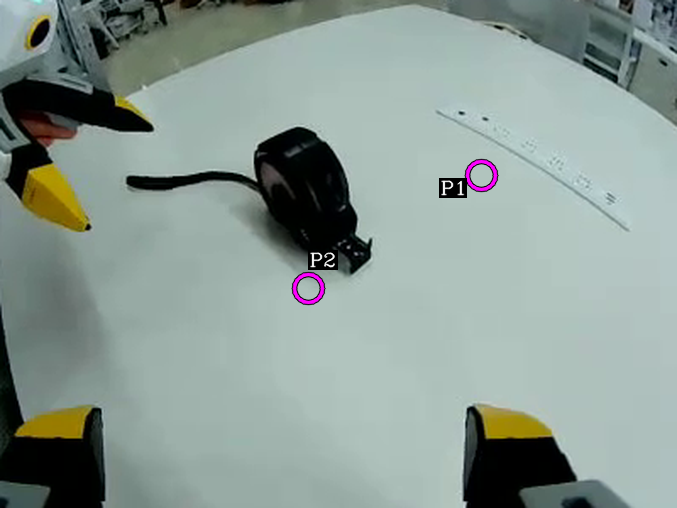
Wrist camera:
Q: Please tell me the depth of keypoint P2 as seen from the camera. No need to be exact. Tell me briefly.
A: Somewhere near 11in.
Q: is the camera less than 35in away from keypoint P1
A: yes
